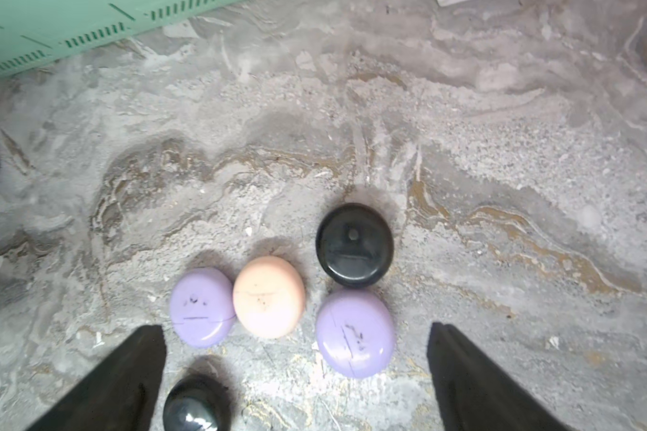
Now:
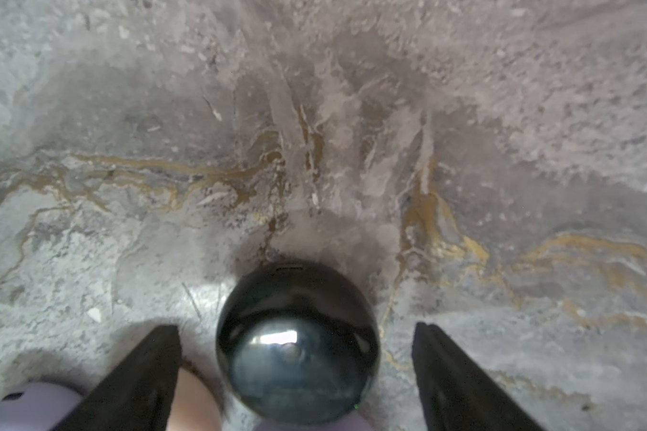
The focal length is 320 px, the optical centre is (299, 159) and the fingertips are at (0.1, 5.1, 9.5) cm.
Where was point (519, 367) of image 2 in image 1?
[469, 284]
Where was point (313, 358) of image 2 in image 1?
[363, 240]
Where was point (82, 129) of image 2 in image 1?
[270, 138]
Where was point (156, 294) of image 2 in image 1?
[283, 222]
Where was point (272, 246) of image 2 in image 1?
[346, 200]
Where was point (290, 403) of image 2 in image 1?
[350, 263]
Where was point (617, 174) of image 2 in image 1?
[503, 180]
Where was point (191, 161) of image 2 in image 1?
[315, 156]
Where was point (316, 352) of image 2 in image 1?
[365, 237]
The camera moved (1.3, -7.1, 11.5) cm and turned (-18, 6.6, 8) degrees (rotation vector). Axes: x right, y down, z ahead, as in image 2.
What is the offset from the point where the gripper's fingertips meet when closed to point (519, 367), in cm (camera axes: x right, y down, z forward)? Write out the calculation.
Same point in image 1: (469, 284)
Lens distortion: small
Corrected for the turn = (469, 284) rotated by (18, -6.6, -8) degrees = (424, 155)
Disparity in y = 155 - 367 = -212 px
Pixels from centre = 155 - 159 = -4 px
Depth = (focal length * move down - pixels from centre * move ahead) / disparity = (320 * (-7.1) - (-4) * 11.5) / (-212) = (-2272 - (-46)) / (-212) = -2226 / (-212) = 10.5 cm
Right of the camera ~ 7.3 cm
Down from the camera ~ 6.4 cm
From the fingertips = (right, down, depth) - fingertips = (7.3, 6.4, 10.5) - (0.1, 5.1, 9.5) = (7.2, 1.3, 1.0) cm
Between the fingers? no
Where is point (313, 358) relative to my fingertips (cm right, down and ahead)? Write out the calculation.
Same point in image 1: (363, 240)
Lens distortion: small
Corrected for the turn = (363, 240) rotated by (18, -6.6, -8) degrees = (327, 131)
Disparity in y = 131 - 358 = -227 px
Pixels from centre = 131 - 159 = -28 px
Depth = (focal length * move down - pixels from centre * move ahead) / disparity = (320 * (-7.1) - (-28) * 11.5) / (-227) = (-2272 - (-322)) / (-227) = -1950 / (-227) = 8.6 cm
Right of the camera ~ 0.4 cm
Down from the camera ~ 5.0 cm
From the fingertips = (right, down, depth) - fingertips = (0.4, 5.0, 8.6) - (0.1, 5.1, 9.5) = (0.3, -0.1, -0.9) cm
Between the fingers? yes
